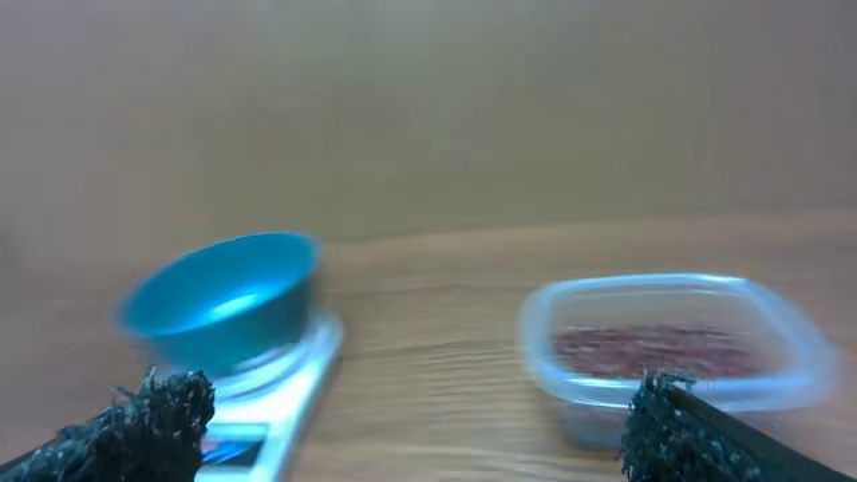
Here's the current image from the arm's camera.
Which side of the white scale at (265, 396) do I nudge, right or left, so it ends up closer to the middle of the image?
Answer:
Left
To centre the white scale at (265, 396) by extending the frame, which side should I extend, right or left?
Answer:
Left
